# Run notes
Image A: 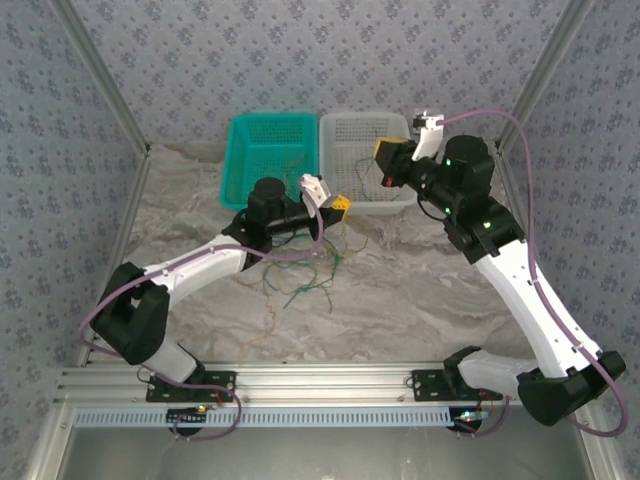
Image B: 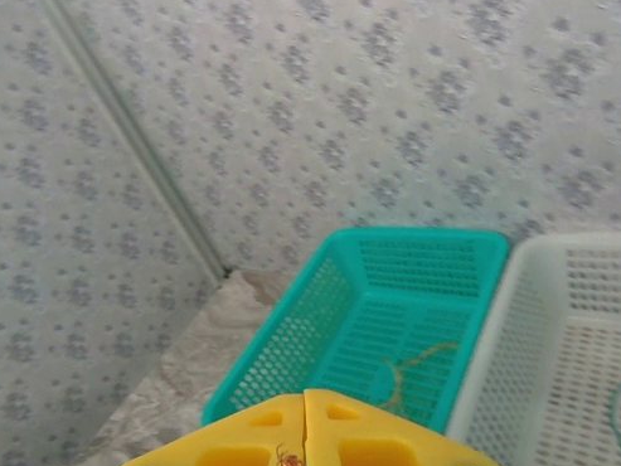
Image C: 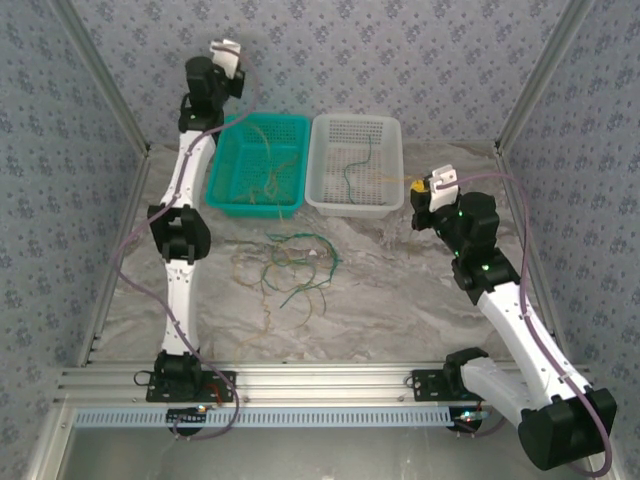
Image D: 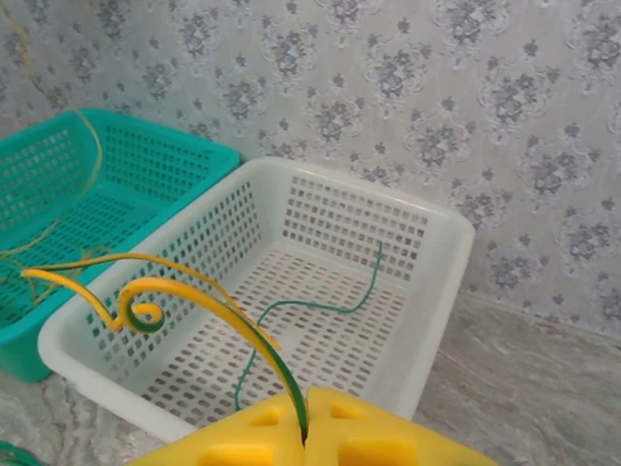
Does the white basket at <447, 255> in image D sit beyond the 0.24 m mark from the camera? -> yes
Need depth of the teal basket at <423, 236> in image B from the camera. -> 0.651 m
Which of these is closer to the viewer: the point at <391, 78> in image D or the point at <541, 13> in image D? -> the point at <541, 13> in image D
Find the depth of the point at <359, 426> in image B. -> 0.076 m
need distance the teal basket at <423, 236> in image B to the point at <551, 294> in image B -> 0.165 m
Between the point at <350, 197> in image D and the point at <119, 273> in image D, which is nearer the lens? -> the point at <119, 273> in image D
